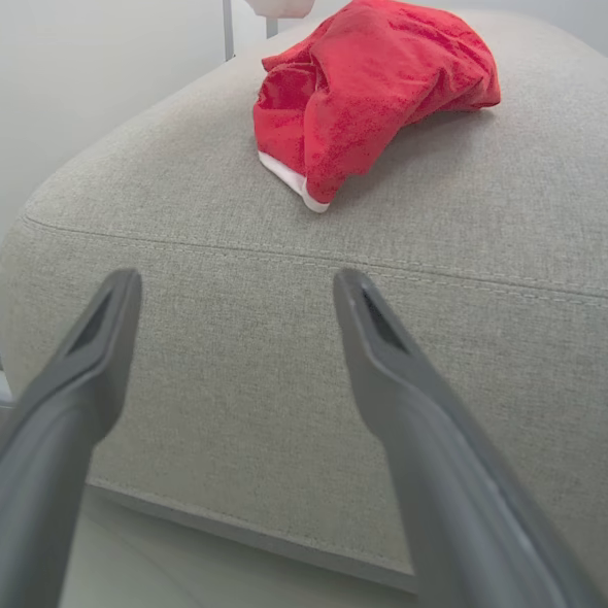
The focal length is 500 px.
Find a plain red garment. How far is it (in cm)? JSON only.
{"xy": [393, 64], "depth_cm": 26.6}
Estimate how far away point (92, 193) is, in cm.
34.6
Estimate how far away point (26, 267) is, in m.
0.342
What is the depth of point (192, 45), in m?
1.203
